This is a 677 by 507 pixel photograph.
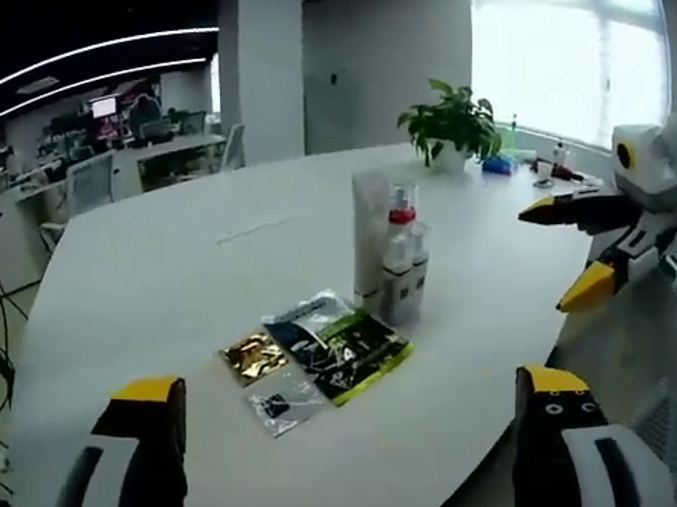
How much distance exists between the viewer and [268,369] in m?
0.310

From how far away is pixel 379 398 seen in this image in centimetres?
27.5

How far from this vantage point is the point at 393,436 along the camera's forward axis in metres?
0.235

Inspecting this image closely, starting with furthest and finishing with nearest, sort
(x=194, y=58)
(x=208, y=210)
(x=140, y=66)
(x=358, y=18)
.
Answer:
(x=194, y=58)
(x=140, y=66)
(x=358, y=18)
(x=208, y=210)

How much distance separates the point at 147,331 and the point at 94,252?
39.2 cm

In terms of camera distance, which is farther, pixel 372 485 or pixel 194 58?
pixel 194 58

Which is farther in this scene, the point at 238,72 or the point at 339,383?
the point at 238,72

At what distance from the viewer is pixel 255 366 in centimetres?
31.3

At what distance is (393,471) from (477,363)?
162mm

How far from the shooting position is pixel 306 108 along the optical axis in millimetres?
3668

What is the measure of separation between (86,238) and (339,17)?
3691 millimetres

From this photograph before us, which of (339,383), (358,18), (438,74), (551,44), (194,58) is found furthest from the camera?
(194,58)

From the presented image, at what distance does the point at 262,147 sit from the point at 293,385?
3010mm

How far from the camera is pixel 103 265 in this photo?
1.617 ft

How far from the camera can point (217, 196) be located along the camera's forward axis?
2.784ft

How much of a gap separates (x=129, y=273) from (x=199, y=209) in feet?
1.070

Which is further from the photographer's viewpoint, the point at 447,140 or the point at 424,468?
the point at 447,140

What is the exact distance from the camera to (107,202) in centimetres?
150.2

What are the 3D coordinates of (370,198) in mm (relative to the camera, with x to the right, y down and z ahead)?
(35, -59, 314)

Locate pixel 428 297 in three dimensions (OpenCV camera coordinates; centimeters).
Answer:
(13.0, 6.5, 41.5)

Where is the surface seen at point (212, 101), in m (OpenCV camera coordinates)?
(-2.411, -2.852, 4.730)

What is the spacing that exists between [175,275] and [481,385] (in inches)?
19.51

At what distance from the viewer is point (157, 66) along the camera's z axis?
151.07 inches
